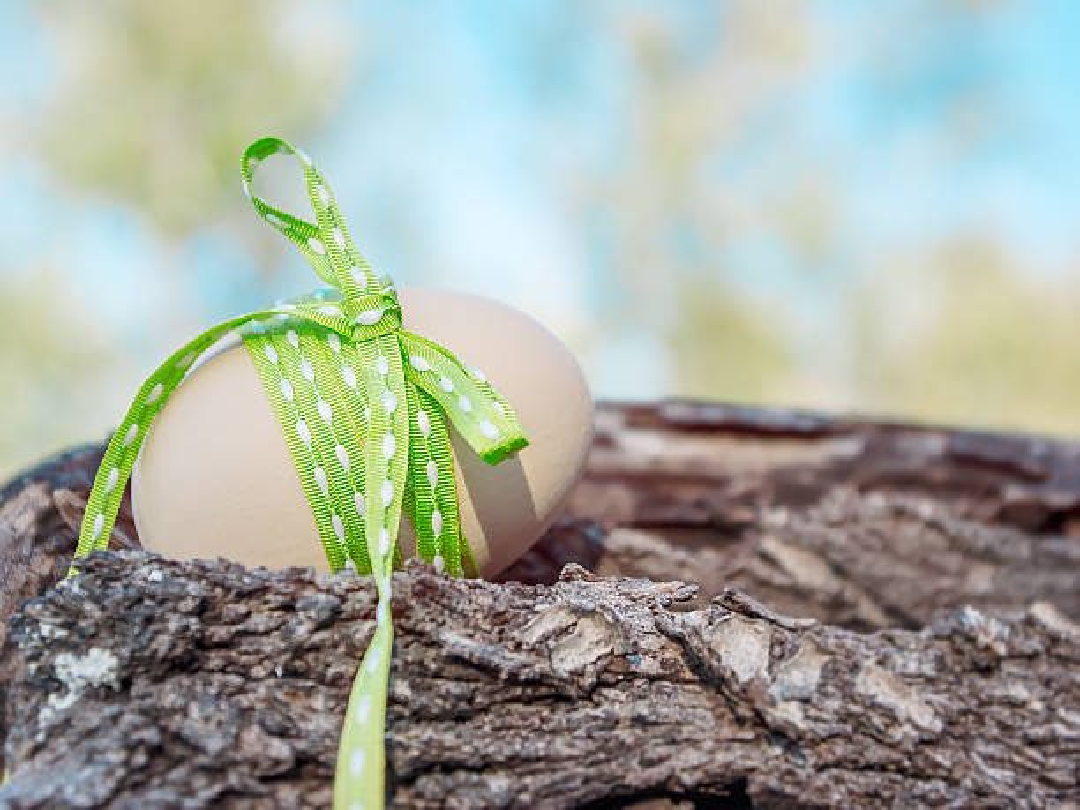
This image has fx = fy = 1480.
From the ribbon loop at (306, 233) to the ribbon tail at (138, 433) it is 3.2 cm.
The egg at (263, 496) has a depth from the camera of 17.5 cm.
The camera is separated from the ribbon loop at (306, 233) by 18.4 cm.
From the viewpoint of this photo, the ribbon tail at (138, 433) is 18.2 cm away.
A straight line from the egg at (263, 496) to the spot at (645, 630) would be 4.7 cm long.
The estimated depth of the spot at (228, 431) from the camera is 17.7 cm.
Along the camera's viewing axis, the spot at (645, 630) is 17.2 cm out.
